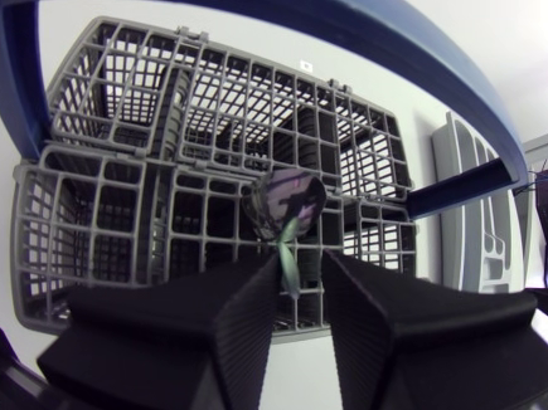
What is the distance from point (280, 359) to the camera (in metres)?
0.238

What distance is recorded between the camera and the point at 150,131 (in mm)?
109

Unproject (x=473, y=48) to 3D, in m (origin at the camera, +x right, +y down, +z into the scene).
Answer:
(0.525, -0.414, 0.539)

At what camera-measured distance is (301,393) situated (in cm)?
23.8

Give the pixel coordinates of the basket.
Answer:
[101, 204]

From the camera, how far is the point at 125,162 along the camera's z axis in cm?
10.2

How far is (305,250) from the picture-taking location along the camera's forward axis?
137 mm

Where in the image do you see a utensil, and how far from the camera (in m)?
(290, 269), 0.105 m

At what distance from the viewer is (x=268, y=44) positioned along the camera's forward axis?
0.312 metres

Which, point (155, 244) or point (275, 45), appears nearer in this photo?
point (155, 244)

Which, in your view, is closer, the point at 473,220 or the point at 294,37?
the point at 294,37

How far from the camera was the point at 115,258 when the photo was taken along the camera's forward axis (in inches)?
7.72

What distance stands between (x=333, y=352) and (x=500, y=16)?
2.546 ft

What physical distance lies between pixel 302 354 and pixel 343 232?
0.167 meters

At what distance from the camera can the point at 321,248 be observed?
138 millimetres

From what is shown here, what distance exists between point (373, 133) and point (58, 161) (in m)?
0.181

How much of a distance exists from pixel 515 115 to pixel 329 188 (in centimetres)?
114.8

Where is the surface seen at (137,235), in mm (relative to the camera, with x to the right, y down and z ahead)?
(-54, 13, 104)

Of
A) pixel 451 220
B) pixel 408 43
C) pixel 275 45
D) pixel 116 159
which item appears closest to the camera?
pixel 408 43
